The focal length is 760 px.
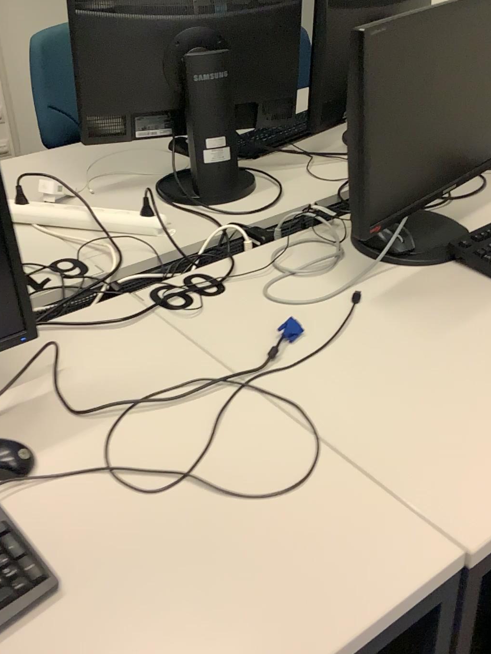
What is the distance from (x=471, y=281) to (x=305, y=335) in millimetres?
366

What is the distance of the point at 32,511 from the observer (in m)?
0.98

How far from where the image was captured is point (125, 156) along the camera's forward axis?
2.02 m

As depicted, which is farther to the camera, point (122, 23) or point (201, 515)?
point (122, 23)

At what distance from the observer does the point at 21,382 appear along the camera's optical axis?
1.21 metres

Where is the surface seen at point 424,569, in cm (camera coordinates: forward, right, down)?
(89, 20, 28)

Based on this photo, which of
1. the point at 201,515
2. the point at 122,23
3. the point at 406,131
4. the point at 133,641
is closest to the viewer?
the point at 133,641

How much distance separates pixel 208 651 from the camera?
0.80 metres

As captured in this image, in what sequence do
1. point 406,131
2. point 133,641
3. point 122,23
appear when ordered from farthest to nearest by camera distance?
point 122,23, point 406,131, point 133,641

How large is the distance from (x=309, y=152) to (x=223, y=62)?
456 millimetres

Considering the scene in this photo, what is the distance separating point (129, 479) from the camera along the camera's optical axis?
40.3 inches

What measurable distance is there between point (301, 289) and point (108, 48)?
0.73 metres

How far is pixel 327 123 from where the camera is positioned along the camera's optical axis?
2.05 meters

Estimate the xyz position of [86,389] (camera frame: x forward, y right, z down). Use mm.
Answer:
(1189, -244, 96)

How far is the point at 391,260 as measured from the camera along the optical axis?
1507 mm

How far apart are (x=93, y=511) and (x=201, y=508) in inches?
5.3

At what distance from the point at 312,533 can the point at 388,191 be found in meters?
0.71

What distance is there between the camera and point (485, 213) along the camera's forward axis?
166cm

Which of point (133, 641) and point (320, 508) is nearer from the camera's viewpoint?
point (133, 641)

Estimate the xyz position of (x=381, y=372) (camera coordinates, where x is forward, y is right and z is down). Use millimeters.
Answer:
(1204, 213, 70)

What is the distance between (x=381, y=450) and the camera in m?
1.05

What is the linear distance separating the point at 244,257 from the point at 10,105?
2895 mm

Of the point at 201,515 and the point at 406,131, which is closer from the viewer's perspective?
the point at 201,515
